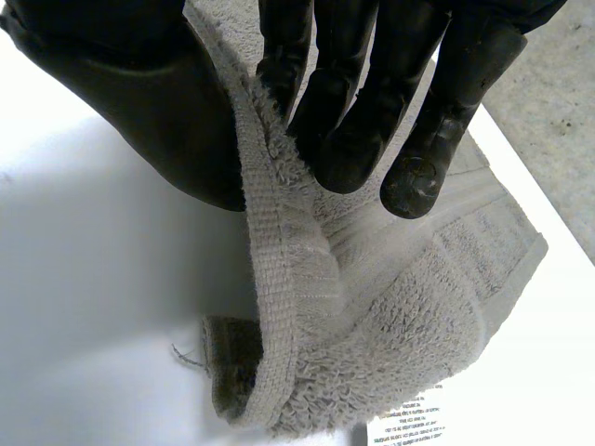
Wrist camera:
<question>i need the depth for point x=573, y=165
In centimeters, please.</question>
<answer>54.8 centimeters</answer>
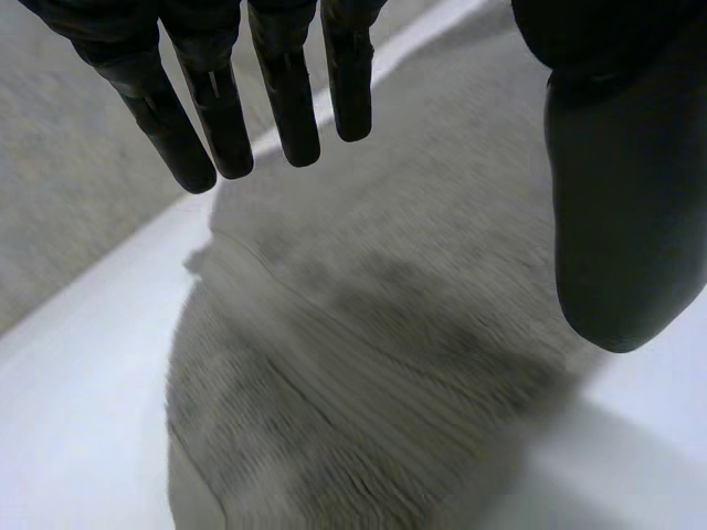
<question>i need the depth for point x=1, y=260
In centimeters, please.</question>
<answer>58.2 centimeters</answer>
